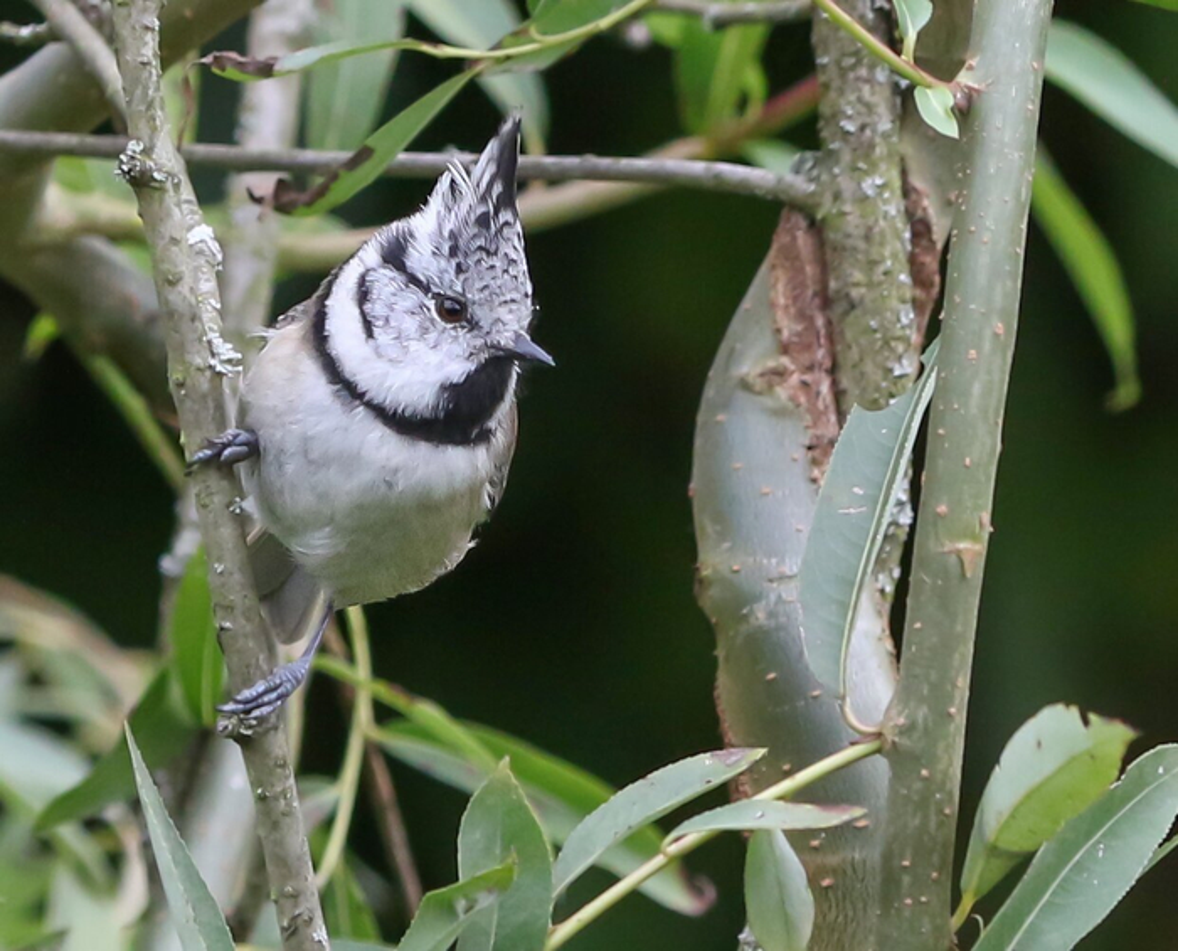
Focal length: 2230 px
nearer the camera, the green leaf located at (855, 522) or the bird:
The green leaf.
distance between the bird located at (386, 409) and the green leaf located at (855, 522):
13.8 cm.
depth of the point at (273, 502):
44.8 cm.
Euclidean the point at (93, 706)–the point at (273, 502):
14.6 cm.
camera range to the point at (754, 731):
38.4 cm.
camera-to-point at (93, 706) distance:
56.9 cm.
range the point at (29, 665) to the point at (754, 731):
25.9 cm.
